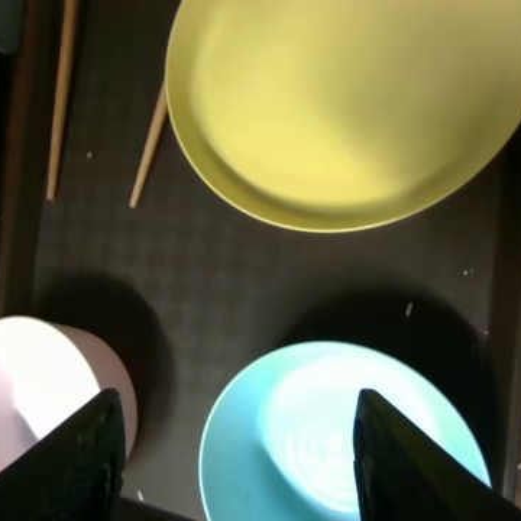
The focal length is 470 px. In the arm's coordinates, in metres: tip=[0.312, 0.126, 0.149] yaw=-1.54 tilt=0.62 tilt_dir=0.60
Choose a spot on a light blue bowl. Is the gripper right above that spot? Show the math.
Light blue bowl: pixel (277, 436)
Going straight down, the gripper lands at: (337, 355)
Offset right in the picture ≈ -0.034 m
Offset up in the picture ≈ -0.046 m
Picture right, in the arm's axes = (cos(yaw), sin(yaw)) = (cos(-1.54), sin(-1.54)) = (0.031, -1.000)
Picture up, in the arm's axes = (-sin(yaw), cos(yaw)) = (1.000, 0.031)
Move = offset right × picture right + offset up × picture up = -0.034 × (0.031, -1.000) + (-0.046) × (1.000, 0.031) = (-0.047, 0.033) m
New position = tip + move = (0.312, 0.126) + (-0.047, 0.033) = (0.265, 0.159) m
Distance to move = √((-0.047)² + 0.033²) = 0.057 m
Lined up (within 0.02 m)? 0.057 ≥ 0.02, so no
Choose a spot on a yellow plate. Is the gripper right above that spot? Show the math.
Yellow plate: pixel (350, 100)
Going straight down, the gripper lands at: (337, 355)
Offset right in the picture ≈ 0.006 m
Offset up in the picture ≈ 0.128 m
Picture right, in the arm's axes = (cos(yaw), sin(yaw)) = (cos(-1.54), sin(-1.54)) = (0.031, -1.000)
Picture up, in the arm's axes = (-sin(yaw), cos(yaw)) = (1.000, 0.031)
Move = offset right × picture right + offset up × picture up = 0.006 × (0.031, -1.000) + 0.128 × (1.000, 0.031) = (0.128, -0.002) m
New position = tip + move = (0.312, 0.126) + (0.128, -0.002) = (0.440, 0.124) m
Distance to move = √(0.128² + (-0.002)²) = 0.128 m
Lined up (within 0.02 m)? 0.128 ≥ 0.02, so no
